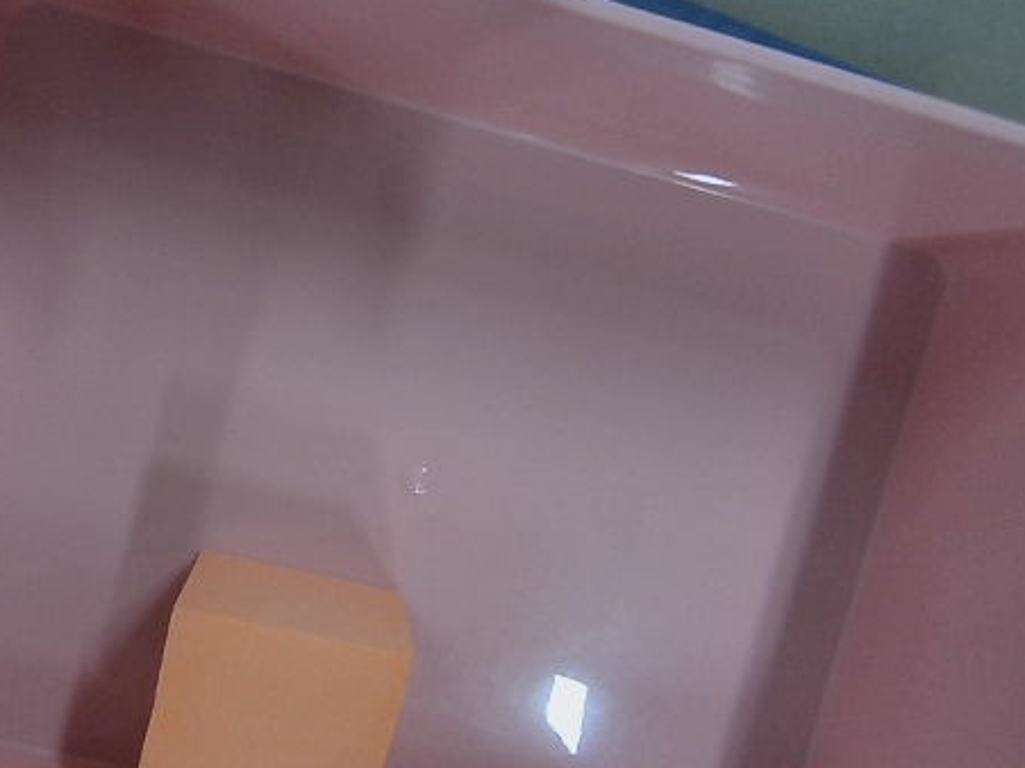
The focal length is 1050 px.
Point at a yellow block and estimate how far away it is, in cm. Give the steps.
Position in the image: (282, 675)
Edge pixels: (157, 687), (390, 742)
Size in pixels = √((390 - 157)² + (742 - 687)²) = 239 px
Real size ≈ 6.2 cm
Distance from the camera = focal length × real size / size in pixels = 1050 × 6.2 / 239 = 27.2 cm
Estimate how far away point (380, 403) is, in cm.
32.8
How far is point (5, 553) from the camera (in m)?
0.32
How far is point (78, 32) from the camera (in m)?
0.31
